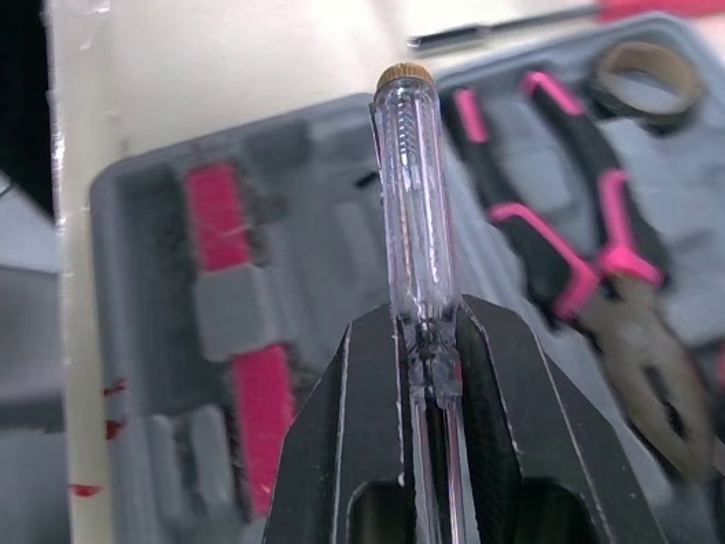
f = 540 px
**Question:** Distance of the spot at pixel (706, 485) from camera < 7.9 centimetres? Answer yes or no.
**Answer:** no

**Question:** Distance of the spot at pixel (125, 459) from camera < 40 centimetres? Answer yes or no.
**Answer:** yes

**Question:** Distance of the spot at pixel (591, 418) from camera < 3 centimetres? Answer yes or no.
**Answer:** no

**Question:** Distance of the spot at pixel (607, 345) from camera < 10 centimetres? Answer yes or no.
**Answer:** no

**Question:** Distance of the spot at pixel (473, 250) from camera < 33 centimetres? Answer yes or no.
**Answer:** yes

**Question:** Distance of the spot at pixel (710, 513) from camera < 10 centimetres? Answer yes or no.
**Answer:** no

